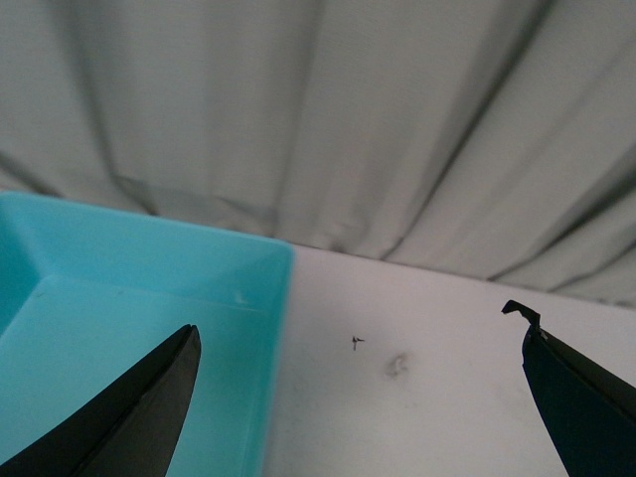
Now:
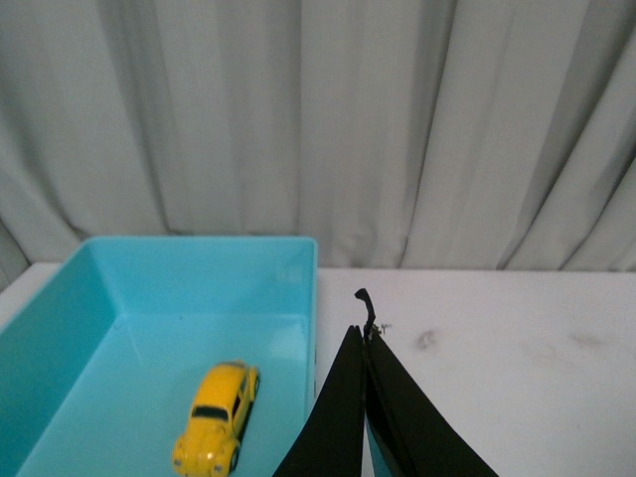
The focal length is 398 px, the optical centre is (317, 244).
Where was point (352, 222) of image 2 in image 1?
[343, 212]
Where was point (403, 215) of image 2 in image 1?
[405, 216]
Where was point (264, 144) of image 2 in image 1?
[251, 106]
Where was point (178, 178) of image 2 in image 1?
[130, 122]
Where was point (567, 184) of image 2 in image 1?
[602, 225]
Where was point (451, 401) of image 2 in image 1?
[409, 446]
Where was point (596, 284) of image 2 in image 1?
[582, 317]
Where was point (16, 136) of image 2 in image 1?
out of view
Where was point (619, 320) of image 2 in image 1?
hidden
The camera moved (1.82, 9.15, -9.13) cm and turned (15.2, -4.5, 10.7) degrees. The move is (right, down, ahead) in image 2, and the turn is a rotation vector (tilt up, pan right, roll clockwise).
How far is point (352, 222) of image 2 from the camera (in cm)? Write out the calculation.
Same point in image 1: (343, 212)
Lens distortion: small
Corrected for the turn = (343, 212) rotated by (-15.2, 4.5, -10.7) degrees = (379, 311)
Disparity in y = 311 - 222 = 89 px
Pixels from centre = 311 - 244 = 67 px
Depth = (focal length * move down - pixels from centre * move ahead) / disparity = (398 * 9.15 - 67 * (-9.13)) / 89 = (3641.7 - (-611.71)) / 89 = 4253.41 / 89 = 47.8 cm
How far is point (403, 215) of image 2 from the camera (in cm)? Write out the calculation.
Same point in image 1: (405, 216)
Lens distortion: small
Corrected for the turn = (405, 216) rotated by (-15.2, 4.5, -10.7) degrees = (443, 303)
Disparity in y = 303 - 215 = 88 px
Pixels from centre = 303 - 244 = 59 px
Depth = (focal length * move down - pixels from centre * move ahead) / disparity = (398 * 9.15 - 59 * (-9.13)) / 88 = (3641.7 - (-538.67)) / 88 = 4180.37 / 88 = 47.5 cm
